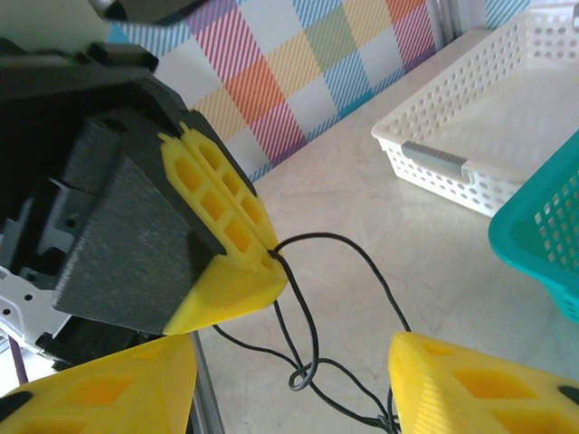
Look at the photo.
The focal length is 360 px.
Is the teal basket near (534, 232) on the left or right of the gripper as seen in the photo? Answer in JSON.
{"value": "right"}
How far forward is the teal basket, measured from the fingertips along where the gripper points (mm)? Answer in JSON.
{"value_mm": 155}
